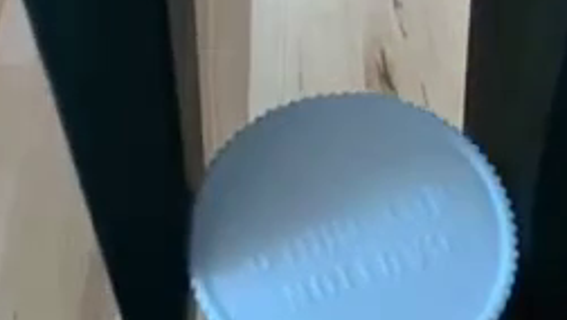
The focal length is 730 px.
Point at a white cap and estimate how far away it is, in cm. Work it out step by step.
Pixel: (354, 242)
Edge pixels: (192, 253), (514, 253)
Size in the image = 514 − 192 = 322 px
Actual size ≈ 2.8 cm
Depth = focal length × actual size / size in the image = 730 × 2.8 / 322 = 6.3 cm
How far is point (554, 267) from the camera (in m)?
0.076
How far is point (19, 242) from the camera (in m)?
0.273
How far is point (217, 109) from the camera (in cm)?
28.6
